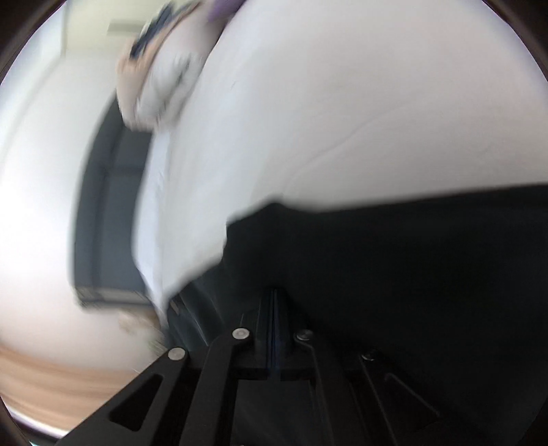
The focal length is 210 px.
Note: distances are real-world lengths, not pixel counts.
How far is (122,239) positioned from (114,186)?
419 millimetres

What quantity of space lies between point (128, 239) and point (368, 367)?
149.8 centimetres

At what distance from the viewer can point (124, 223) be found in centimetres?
117.5

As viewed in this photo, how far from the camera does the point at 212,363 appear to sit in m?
0.062

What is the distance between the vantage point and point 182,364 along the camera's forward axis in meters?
0.061

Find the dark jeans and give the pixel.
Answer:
[393,260]

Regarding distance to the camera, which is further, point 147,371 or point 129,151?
point 129,151

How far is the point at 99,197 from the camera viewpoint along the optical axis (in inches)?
43.66

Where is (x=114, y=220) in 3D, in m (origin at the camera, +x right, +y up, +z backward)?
(-1.103, 0.117, -1.145)

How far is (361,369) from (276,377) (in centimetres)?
3.2

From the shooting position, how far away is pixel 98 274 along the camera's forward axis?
1.010 metres

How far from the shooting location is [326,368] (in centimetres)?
6.0

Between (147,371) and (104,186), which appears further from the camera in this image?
(104,186)

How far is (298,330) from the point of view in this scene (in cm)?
8.5

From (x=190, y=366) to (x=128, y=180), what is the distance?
1636mm

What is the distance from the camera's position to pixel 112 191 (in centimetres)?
116.8

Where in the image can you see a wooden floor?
(51, 370)

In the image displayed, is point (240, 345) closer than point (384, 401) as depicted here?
No

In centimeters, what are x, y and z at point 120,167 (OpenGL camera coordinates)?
(-117.5, 53.2, -122.2)
